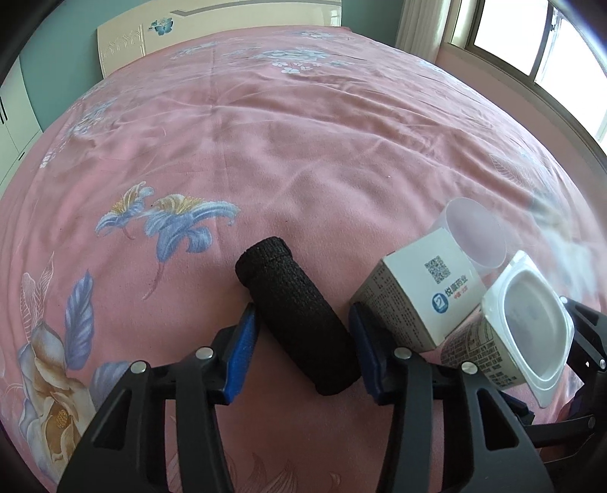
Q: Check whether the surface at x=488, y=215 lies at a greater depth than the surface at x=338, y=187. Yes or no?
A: No.
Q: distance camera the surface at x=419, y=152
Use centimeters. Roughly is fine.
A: 22
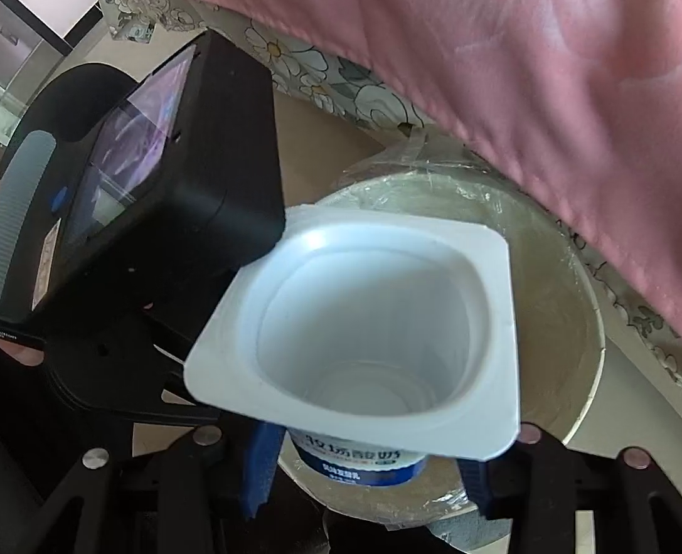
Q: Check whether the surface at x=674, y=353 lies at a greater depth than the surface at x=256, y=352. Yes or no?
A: Yes.
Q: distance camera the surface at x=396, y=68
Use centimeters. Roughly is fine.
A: 15
